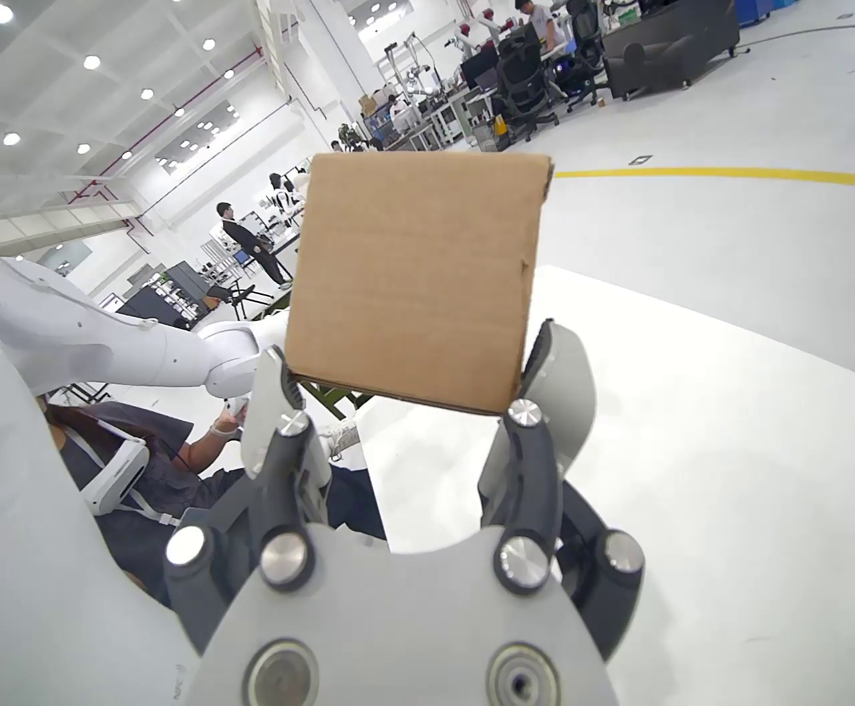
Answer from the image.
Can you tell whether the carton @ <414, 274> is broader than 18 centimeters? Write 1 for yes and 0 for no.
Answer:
0
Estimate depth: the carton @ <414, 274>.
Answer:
~9.9 centimeters
